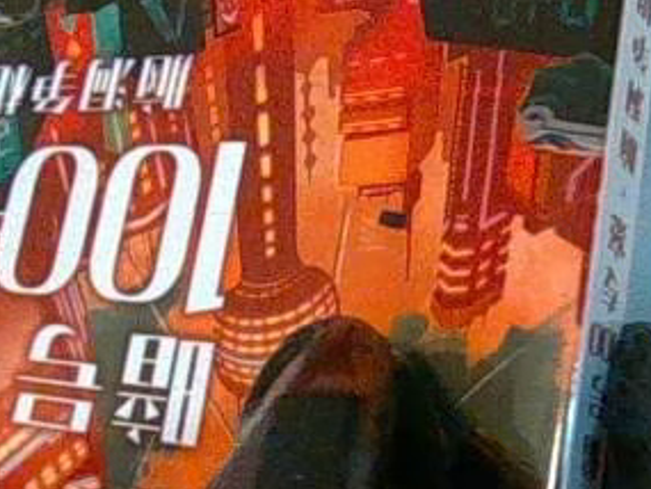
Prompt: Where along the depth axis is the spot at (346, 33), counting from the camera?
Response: 11.9 cm

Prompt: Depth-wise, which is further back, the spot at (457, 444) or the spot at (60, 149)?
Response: The spot at (60, 149)

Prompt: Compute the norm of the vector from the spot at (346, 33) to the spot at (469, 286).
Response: 3.9 cm

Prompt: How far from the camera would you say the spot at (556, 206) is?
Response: 9.7 cm

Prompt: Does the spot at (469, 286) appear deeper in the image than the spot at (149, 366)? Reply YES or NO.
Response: NO

